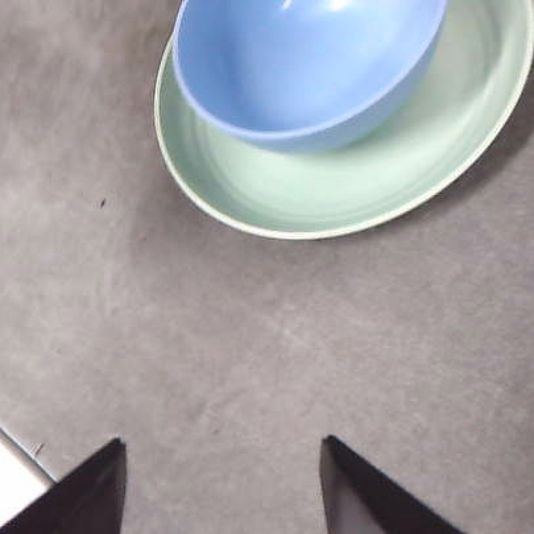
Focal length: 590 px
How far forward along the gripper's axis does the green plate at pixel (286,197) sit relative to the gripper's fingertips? ~22.3 centimetres
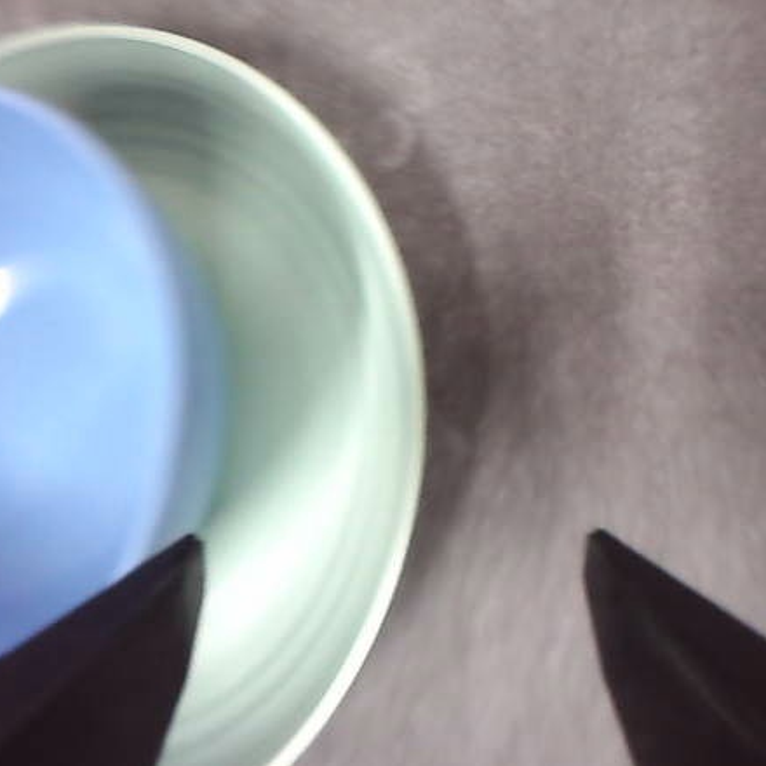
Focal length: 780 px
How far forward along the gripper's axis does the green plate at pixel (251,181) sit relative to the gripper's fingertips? ~10.7 centimetres
